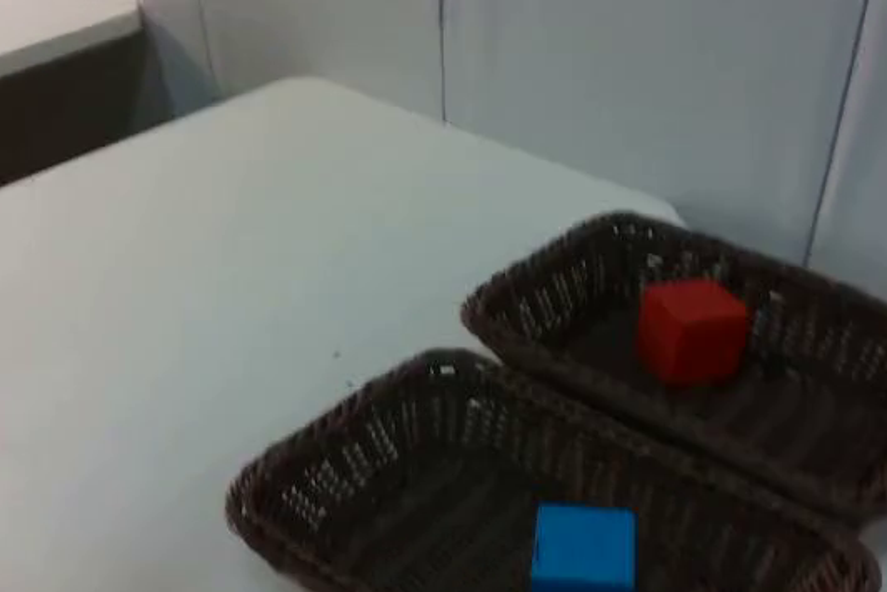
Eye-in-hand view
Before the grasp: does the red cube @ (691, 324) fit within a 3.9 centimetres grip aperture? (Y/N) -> N.
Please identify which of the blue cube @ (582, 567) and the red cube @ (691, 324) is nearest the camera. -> The blue cube.
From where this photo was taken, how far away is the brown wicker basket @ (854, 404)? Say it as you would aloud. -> Sixty-four centimetres.
